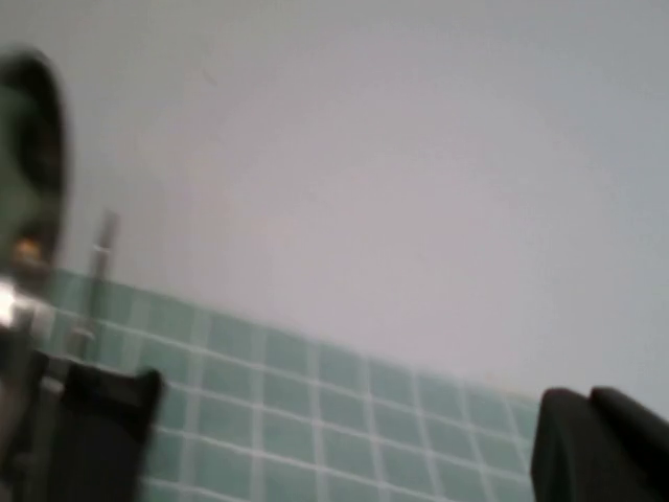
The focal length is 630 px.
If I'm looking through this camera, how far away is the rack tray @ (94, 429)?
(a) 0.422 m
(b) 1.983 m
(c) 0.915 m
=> a
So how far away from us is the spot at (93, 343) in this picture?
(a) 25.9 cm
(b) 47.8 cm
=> b
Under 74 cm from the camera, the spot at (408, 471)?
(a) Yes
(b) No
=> a
